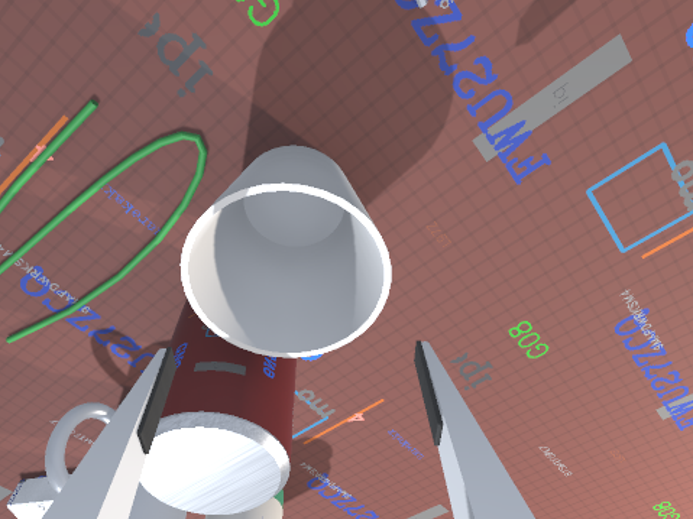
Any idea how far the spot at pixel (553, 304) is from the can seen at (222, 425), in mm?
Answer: 218
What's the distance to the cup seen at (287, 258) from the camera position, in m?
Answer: 0.275
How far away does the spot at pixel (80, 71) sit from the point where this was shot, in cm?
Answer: 23.1
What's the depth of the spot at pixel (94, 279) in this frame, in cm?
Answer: 29.3
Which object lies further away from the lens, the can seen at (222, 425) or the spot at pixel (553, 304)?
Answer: spot at pixel (553, 304)
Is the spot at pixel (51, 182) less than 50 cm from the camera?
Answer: yes
